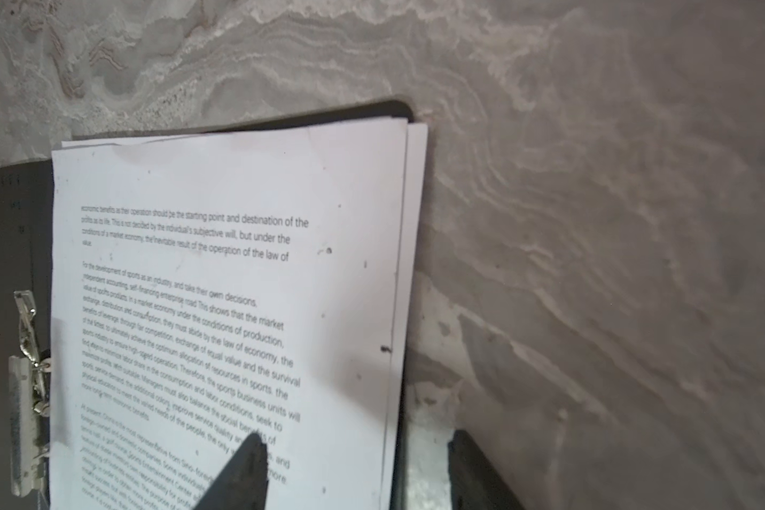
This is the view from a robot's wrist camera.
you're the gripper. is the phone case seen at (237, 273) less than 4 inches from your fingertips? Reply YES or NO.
Not found.
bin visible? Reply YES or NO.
NO.
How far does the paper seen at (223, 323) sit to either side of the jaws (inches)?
2.0 inches to the left.
